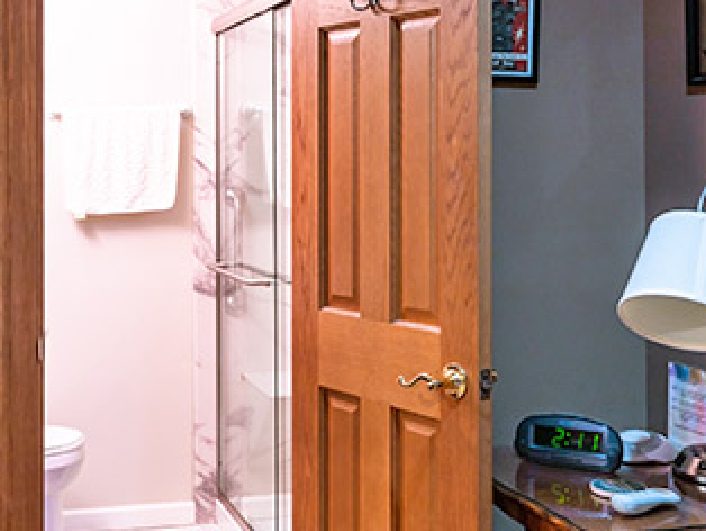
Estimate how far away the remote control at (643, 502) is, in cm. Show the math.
Edge pixels: (606, 507), (681, 497)
Real size across the line of sight ~ 14.8 cm
Size in the image = sqrt((681 - 606)**2 + (507 - 497)**2) = 76 px
Focal length ~ 1170 px
Depth = focal length * real size / size in the image = 1170 * 14.8 / 76 = 227.8 cm
